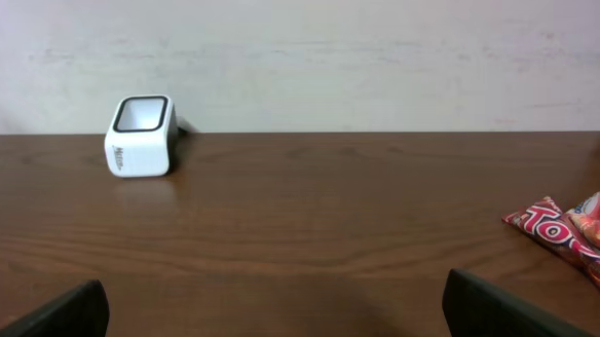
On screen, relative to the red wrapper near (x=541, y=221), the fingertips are lower.
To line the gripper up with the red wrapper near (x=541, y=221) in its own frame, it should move 28.6 centimetres to the right and 10.9 centimetres down.
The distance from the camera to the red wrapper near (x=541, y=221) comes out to 34.7 centimetres.
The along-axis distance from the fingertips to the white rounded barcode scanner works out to 36.3 centimetres.
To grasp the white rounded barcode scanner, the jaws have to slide left.
